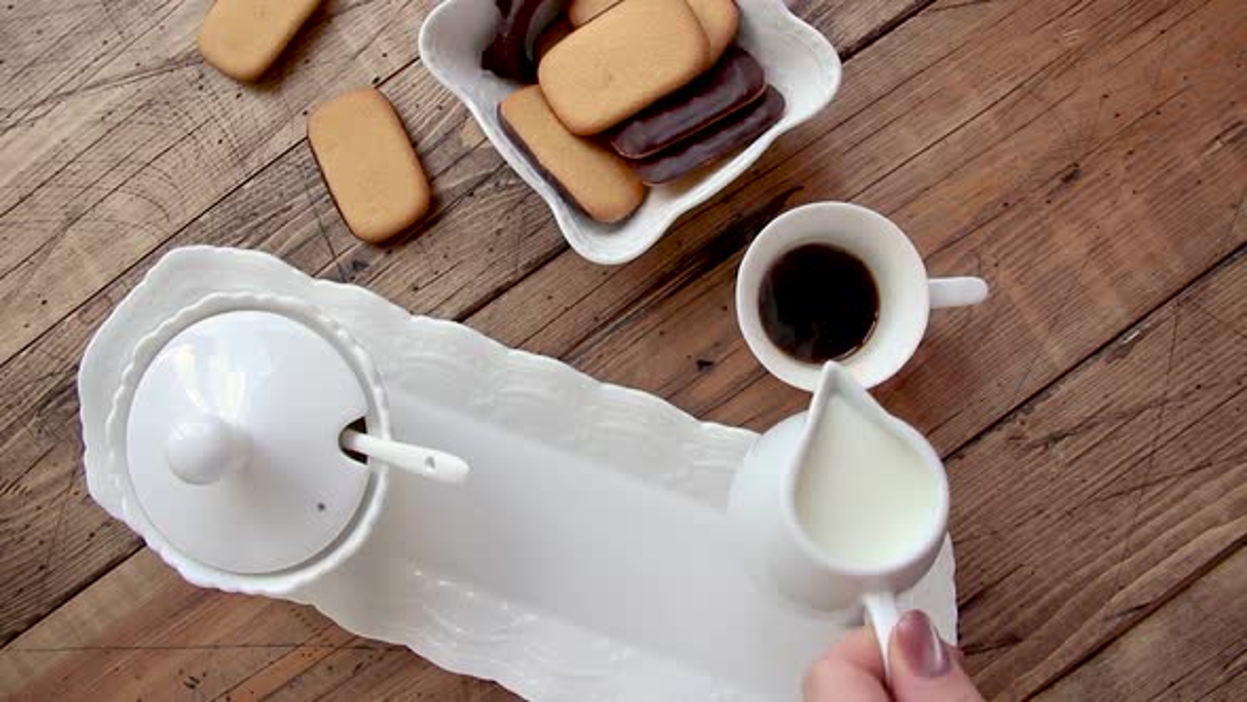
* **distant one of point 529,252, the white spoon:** point 529,252
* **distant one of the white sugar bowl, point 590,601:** point 590,601
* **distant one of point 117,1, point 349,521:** point 117,1
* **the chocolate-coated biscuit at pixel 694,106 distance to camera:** 25.4 inches
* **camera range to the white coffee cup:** 25.7 inches
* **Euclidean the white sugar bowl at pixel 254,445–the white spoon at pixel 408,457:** 1.9 inches
